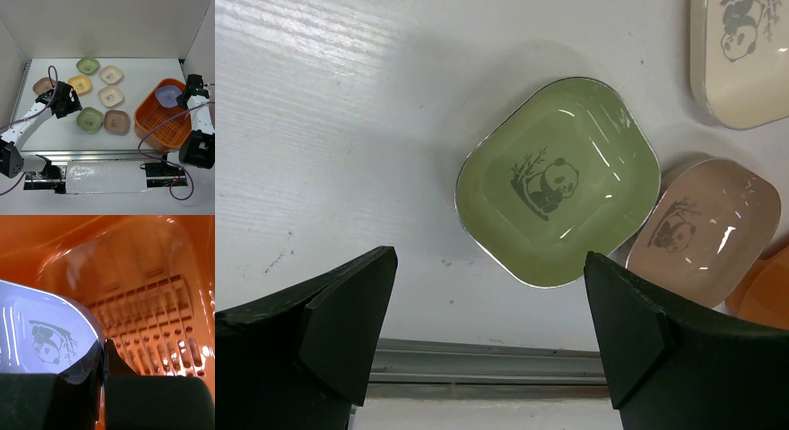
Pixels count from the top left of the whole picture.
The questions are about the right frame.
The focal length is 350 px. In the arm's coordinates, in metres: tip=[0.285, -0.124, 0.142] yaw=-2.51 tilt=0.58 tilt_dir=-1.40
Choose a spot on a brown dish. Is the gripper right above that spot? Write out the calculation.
Brown dish: at (713, 226)
Going straight down, the gripper lands at: (447, 179)
Offset right in the picture ≈ 0.265 m
Offset up in the picture ≈ -0.066 m
Picture right, in the arm's axes = (cos(yaw), sin(yaw)) = (cos(-2.51), sin(-2.51)) = (-0.807, -0.590)
Picture up, in the arm's axes = (-sin(yaw), cos(yaw)) = (0.590, -0.807)
Move = offset right × picture right + offset up × picture up = 0.265 × (-0.807, -0.590) + (-0.066) × (0.590, -0.807) = (-0.253, -0.103) m
New position = tip + move = (0.285, -0.124) + (-0.253, -0.103) = (0.032, -0.227) m
Distance to move = √((-0.253)² + (-0.103)²) = 0.273 m
Lined up (within 0.02 m)? 0.273 ≥ 0.02, so no
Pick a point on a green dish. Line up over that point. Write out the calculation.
Green dish: at (557, 178)
Going straight down, the gripper lands at: (447, 179)
Offset right in the picture ≈ 0.090 m
Offset up in the picture ≈ -0.005 m
Picture right, in the arm's axes = (cos(yaw), sin(yaw)) = (cos(-2.51), sin(-2.51)) = (-0.807, -0.590)
Picture up, in the arm's axes = (-sin(yaw), cos(yaw)) = (0.590, -0.807)
Move = offset right × picture right + offset up × picture up = 0.090 × (-0.807, -0.590) + (-0.005) × (0.590, -0.807) = (-0.076, -0.049) m
New position = tip + move = (0.285, -0.124) + (-0.076, -0.049) = (0.209, -0.173) m
Distance to move = √((-0.076)² + (-0.049)²) = 0.090 m
Lined up before the move (within 0.02 m)? 0.090 ≥ 0.02, so no
